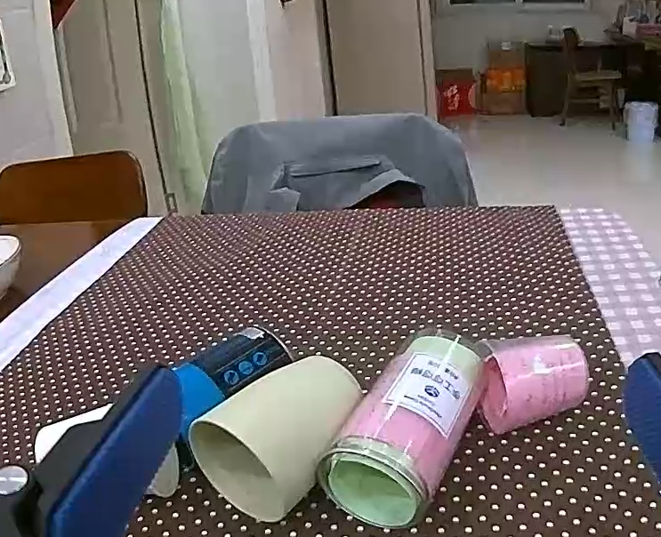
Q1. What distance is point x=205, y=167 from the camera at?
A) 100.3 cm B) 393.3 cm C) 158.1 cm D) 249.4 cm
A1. D) 249.4 cm

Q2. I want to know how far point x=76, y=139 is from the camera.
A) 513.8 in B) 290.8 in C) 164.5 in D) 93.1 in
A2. D) 93.1 in

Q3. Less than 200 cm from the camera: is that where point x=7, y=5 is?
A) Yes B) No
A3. A) Yes

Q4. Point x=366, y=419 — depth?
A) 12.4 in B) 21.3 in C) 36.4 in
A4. A) 12.4 in

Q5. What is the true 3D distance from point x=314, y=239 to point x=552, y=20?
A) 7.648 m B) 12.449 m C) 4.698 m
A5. C) 4.698 m

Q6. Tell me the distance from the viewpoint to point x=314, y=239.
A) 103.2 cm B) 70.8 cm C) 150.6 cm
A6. B) 70.8 cm

